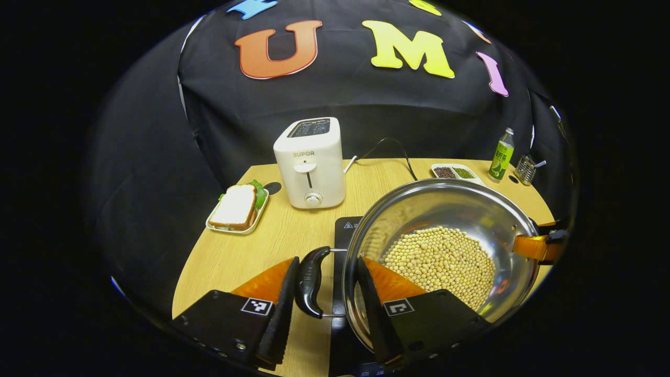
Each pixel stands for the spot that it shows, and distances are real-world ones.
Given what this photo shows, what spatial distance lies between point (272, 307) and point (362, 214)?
27.6 centimetres

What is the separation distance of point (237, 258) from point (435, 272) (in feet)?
1.011

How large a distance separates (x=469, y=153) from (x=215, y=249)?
959mm

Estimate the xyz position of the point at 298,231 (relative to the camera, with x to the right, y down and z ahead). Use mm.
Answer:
(-64, 85, 293)

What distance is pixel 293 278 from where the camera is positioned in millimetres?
106

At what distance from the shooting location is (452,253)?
16.9 cm

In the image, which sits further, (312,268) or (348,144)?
(348,144)

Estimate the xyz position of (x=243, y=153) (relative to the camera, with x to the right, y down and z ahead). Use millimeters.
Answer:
(-335, -157, 548)

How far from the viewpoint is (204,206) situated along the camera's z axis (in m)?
0.514

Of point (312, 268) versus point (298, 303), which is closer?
point (298, 303)

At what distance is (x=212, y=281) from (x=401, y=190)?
1.114 feet

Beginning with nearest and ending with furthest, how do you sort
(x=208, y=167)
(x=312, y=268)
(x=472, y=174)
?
1. (x=312, y=268)
2. (x=472, y=174)
3. (x=208, y=167)

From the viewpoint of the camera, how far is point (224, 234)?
28.5cm

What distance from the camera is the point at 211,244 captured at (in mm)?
261

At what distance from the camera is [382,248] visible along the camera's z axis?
0.186 m

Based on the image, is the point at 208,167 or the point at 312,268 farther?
the point at 208,167

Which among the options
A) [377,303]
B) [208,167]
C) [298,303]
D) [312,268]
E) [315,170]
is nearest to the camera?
[377,303]

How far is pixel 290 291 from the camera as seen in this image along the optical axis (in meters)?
0.091

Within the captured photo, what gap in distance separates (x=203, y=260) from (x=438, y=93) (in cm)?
85.0

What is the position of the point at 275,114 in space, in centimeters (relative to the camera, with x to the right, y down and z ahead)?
(-18.7, -27.9, 47.0)

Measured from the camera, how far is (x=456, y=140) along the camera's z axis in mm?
522

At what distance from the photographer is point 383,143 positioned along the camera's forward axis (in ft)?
1.786

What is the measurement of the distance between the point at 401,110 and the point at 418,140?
14.5 centimetres
